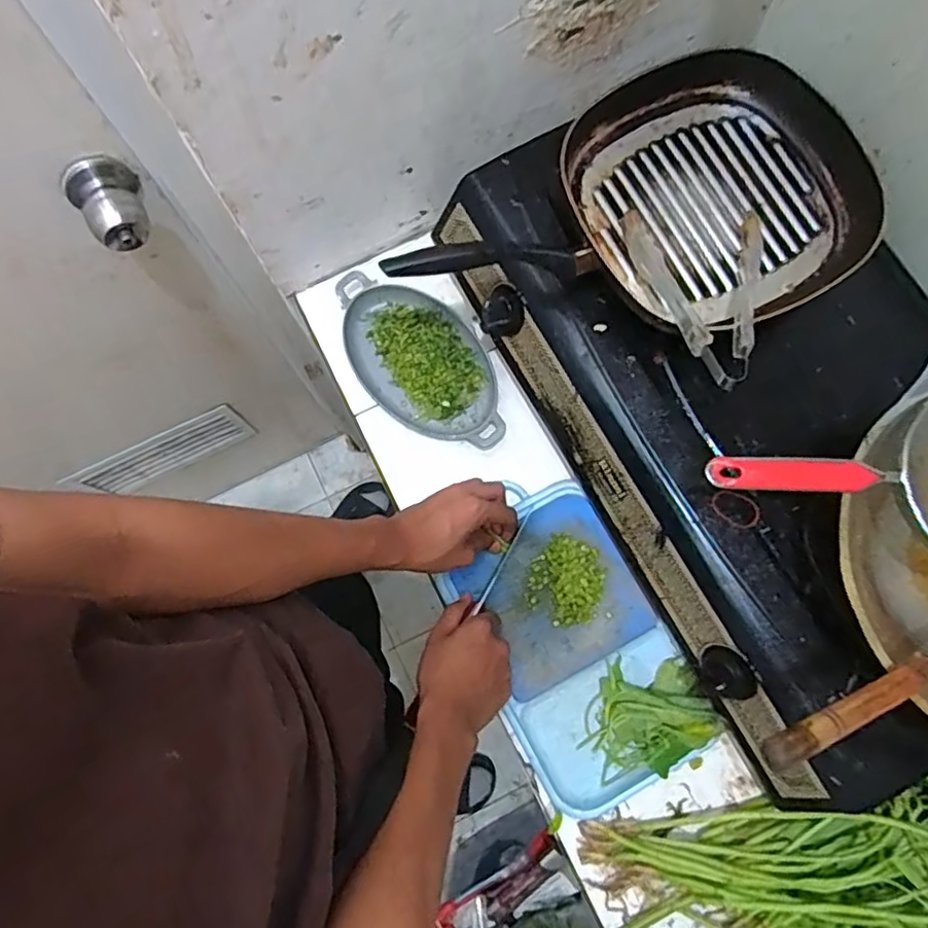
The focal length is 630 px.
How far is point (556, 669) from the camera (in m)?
0.632
